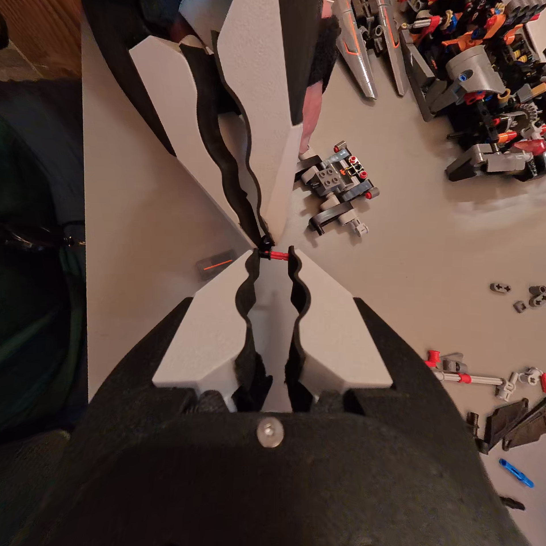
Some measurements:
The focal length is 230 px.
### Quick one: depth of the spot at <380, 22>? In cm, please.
22.4 cm

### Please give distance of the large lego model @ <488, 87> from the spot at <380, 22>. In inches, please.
5.0 in

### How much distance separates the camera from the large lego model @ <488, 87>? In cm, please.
17.9 cm

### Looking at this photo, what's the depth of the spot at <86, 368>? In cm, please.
24.2 cm

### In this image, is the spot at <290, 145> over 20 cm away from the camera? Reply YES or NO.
NO

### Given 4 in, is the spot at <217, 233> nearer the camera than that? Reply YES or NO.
NO

